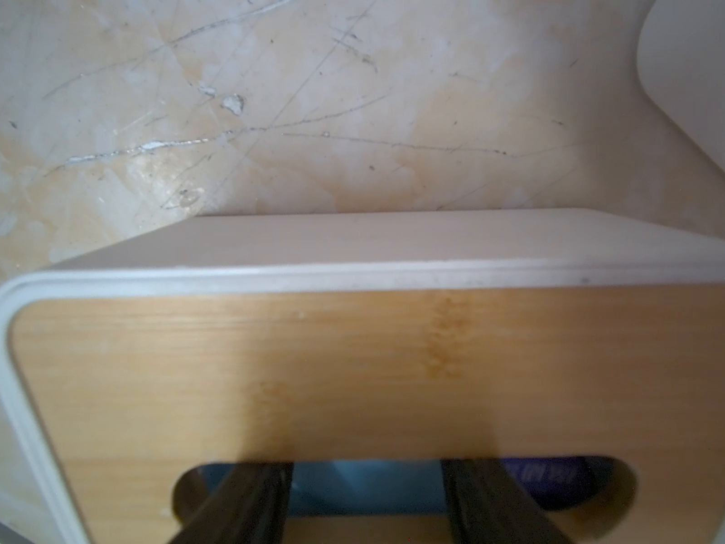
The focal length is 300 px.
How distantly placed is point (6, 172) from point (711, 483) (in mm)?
236

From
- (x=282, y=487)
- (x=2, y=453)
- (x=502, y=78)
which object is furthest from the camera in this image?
(x=2, y=453)

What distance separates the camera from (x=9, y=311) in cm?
6.2

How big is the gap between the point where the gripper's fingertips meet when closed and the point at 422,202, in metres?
0.079

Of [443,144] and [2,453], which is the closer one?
[443,144]

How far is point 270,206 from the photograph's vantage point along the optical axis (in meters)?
0.115

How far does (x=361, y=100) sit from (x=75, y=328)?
9.7 centimetres

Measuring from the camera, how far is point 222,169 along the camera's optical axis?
110mm

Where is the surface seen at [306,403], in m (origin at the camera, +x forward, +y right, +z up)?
(0.065, -0.012, -0.026)

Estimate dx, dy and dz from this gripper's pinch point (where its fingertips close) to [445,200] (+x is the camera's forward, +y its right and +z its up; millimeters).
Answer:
(18, 31, 74)

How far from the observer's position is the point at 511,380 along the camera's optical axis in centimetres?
6.5

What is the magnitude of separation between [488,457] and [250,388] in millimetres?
57

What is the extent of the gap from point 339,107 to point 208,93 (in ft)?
0.148

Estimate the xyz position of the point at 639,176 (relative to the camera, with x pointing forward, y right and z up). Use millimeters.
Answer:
(110, 100, 32)

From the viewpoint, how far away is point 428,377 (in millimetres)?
64

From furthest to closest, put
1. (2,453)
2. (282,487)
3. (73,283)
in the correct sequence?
(2,453)
(282,487)
(73,283)

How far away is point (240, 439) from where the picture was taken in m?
0.069

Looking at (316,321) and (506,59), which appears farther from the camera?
(506,59)

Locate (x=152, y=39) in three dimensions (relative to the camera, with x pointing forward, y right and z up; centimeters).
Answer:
(9.8, -6.9, 7.1)

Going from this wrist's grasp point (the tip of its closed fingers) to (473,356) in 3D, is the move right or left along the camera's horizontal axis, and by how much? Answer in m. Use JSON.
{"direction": "right", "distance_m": 0.023}

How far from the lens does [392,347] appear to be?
6.2 cm

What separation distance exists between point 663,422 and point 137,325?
0.378ft

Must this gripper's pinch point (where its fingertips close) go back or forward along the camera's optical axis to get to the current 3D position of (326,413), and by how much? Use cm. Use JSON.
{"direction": "back", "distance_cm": 2.9}

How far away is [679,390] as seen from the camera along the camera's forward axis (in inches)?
2.63

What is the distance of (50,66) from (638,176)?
207 millimetres

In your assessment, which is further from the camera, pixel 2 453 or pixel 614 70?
pixel 2 453

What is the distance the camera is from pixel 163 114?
105 millimetres
